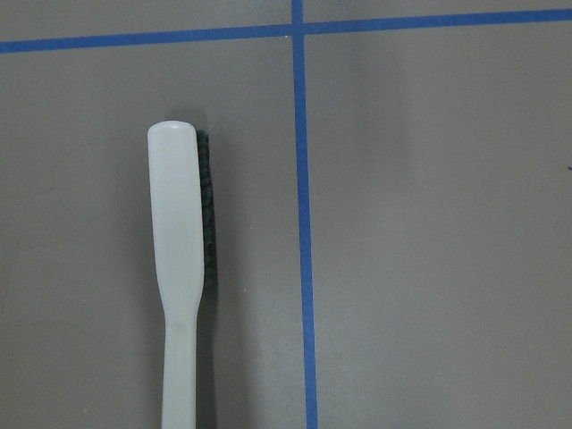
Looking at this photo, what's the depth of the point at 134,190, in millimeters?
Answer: 378 mm
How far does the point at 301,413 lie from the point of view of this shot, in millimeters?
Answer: 378 mm
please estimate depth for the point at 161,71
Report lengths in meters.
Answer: 0.373 m
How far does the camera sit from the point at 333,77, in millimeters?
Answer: 368 mm
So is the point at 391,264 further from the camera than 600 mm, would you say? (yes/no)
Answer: No
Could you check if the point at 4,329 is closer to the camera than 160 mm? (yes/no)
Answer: No
